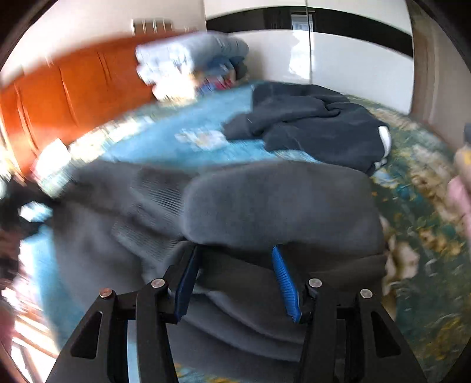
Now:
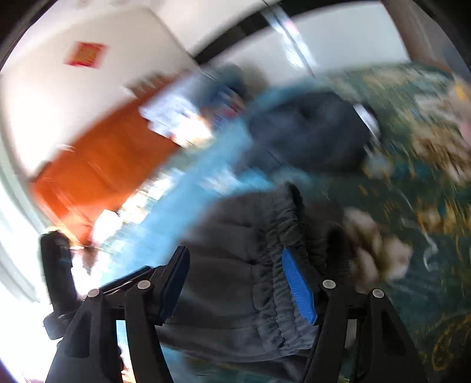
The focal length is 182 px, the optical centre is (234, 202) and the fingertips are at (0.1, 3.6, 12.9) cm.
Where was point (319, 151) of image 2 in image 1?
[334, 147]
